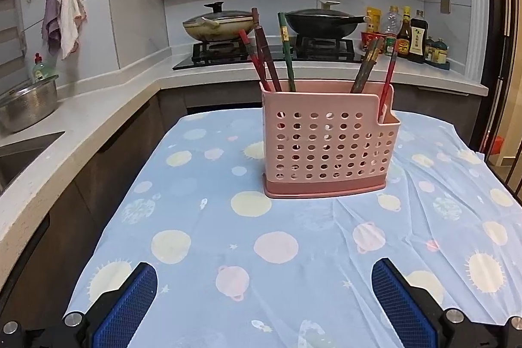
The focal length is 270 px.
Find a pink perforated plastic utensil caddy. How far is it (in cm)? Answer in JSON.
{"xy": [326, 145], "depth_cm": 31.5}
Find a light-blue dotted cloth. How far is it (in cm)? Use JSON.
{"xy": [265, 334], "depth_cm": 20.8}
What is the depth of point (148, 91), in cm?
71.8
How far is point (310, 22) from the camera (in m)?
0.885
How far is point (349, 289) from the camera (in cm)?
24.1
